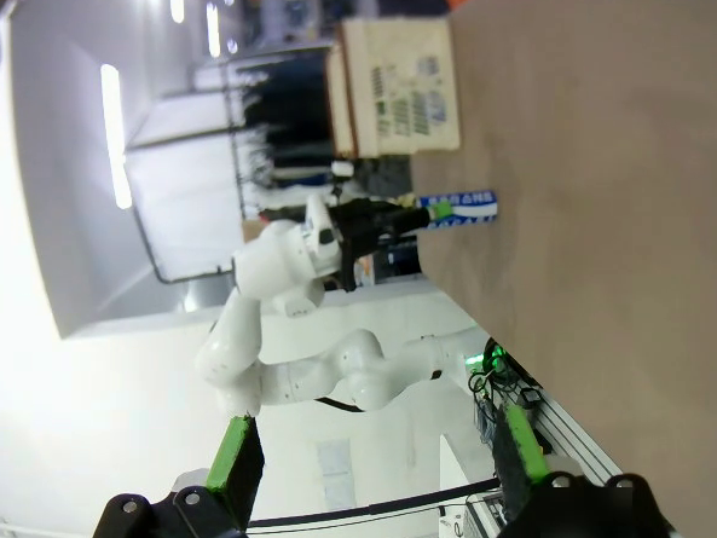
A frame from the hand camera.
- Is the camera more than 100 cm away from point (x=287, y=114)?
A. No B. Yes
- B
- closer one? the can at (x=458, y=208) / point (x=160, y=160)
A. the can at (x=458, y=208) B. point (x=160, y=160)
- A
